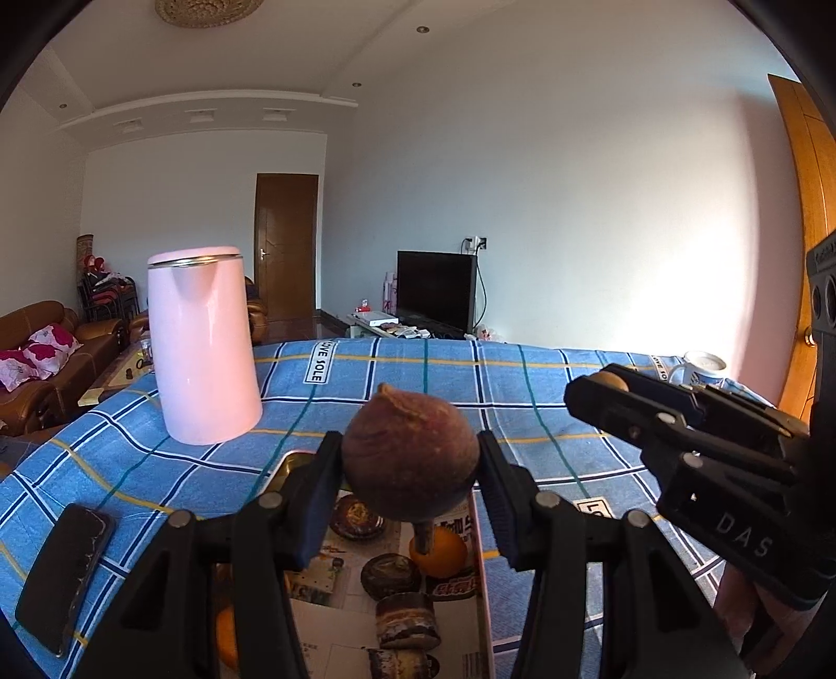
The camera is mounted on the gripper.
<question>Which of the round purple-brown fruit and the tall pink kettle is at the greater distance from the camera? Reply in plain English.</question>
<answer>Of the pair the round purple-brown fruit and the tall pink kettle, the one farther out is the tall pink kettle.</answer>
<question>Please check if the round purple-brown fruit's width goes beyond 3.1 centimeters. Reply YES or NO.</question>
<answer>YES.</answer>
